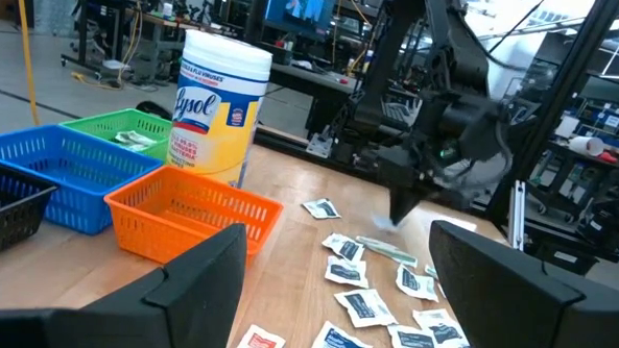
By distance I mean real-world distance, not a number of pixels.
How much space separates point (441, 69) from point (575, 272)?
2.014 ft

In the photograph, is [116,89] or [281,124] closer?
[281,124]

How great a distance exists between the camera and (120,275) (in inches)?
11.67

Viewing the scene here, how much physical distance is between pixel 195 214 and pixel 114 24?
400.1 centimetres

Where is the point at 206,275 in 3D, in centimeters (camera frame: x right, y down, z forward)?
(-2.3, 2.2, 7.3)

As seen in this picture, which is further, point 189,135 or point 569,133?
point 569,133

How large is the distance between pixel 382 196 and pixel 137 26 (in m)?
3.767

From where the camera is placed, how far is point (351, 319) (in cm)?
33.2

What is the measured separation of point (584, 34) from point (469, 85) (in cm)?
36.3

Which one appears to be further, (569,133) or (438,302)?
(569,133)

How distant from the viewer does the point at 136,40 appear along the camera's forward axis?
138.63 inches

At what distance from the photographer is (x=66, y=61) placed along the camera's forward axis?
360.9 centimetres

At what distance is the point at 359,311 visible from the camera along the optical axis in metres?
0.343

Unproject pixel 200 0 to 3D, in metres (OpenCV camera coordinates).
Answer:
(-1.274, -2.037, 3.926)

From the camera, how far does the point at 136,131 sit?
1.769 ft

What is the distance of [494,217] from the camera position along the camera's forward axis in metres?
0.731

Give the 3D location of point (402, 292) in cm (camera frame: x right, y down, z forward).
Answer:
(11.0, 14.0, 39.9)

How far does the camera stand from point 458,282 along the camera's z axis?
89 millimetres

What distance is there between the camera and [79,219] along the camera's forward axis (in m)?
0.321

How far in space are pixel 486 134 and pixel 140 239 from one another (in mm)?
400

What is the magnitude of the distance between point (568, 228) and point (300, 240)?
698mm

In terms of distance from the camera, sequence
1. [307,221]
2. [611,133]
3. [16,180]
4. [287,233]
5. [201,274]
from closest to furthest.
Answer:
[201,274]
[16,180]
[287,233]
[307,221]
[611,133]

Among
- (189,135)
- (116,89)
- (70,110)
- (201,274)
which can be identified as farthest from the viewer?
(116,89)
